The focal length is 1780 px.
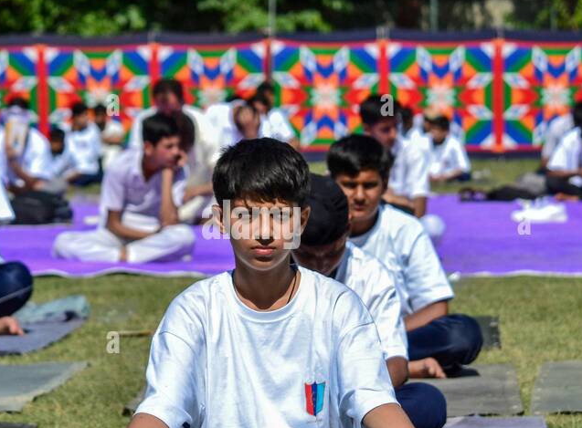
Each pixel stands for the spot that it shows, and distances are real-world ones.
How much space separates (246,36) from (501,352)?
1773cm

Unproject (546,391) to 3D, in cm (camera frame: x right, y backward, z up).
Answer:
(131, -914, -91)

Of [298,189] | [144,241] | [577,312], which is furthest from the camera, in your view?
[144,241]

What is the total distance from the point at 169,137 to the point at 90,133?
10.2 meters

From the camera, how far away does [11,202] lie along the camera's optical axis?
18405 millimetres

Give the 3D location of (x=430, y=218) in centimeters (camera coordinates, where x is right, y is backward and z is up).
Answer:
(121, -1540, -4)

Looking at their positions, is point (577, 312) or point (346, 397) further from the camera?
point (577, 312)

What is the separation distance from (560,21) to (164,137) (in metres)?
19.6

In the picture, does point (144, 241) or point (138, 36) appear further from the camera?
point (138, 36)

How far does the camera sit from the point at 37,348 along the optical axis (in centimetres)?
1096

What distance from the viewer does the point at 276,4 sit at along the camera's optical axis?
34703mm

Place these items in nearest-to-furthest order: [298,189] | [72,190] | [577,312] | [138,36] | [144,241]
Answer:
1. [298,189]
2. [577,312]
3. [144,241]
4. [72,190]
5. [138,36]

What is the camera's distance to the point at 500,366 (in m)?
10.0

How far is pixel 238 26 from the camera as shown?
33.9 m

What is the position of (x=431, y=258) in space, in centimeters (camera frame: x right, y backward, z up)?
(71, -901, -23)

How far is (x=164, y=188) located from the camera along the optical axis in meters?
14.7

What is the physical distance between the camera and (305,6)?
114 feet

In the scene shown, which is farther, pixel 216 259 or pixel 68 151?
pixel 68 151

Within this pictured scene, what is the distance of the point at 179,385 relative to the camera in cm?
548

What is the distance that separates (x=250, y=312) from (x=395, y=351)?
164cm

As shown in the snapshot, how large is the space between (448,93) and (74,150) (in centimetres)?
685

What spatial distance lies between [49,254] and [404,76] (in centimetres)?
1325

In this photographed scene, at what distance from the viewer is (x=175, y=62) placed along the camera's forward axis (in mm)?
27675
